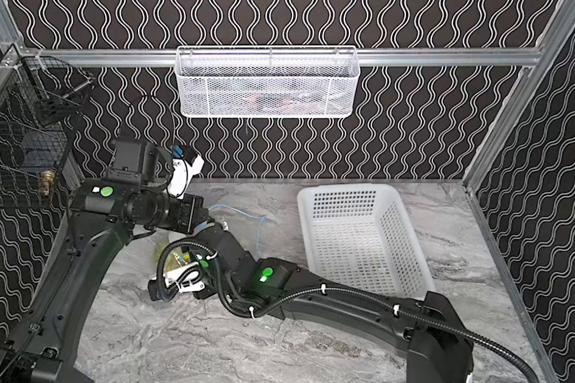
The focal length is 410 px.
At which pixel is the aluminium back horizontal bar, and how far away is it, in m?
(27, 56), 0.927 m
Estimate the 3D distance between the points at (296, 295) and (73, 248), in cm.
28.5
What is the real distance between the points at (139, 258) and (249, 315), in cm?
55.1
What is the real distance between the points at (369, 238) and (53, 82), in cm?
89.1
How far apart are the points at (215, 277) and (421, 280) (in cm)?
52.8
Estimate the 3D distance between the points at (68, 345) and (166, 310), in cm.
47.3
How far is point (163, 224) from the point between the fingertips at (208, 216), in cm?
12.8
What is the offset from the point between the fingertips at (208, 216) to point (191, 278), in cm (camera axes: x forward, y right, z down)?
-8.7, -1.8, 10.6
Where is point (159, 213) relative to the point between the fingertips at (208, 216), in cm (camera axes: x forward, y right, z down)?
-13.5, -6.2, -0.3
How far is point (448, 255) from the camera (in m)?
1.06
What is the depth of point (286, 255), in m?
1.07
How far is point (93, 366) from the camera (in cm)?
88.6
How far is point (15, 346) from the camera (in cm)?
43.1
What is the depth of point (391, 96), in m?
1.06
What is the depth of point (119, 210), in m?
0.52
